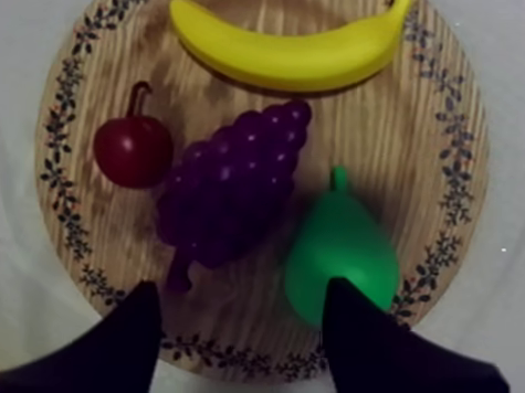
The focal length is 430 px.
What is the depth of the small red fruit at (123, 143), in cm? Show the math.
Actual size ≈ 5.0 cm
Edges: (95, 156), (165, 126)
Size in the image = sqrt((165 - 95)^2 + (156 - 126)^2) = 76 px
Depth = focal length * actual size / size in the image = 430 * 5.0 / 76 = 28.3 cm
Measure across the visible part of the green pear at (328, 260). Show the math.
Actual size ≈ 6.9 cm
Edges: (284, 290), (381, 226)
Size in the image = sqrt((381 - 284)^2 + (290 - 226)^2) = 116 px
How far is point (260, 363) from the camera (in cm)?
29.8
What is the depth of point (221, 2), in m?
0.28
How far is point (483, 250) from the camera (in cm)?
25.9
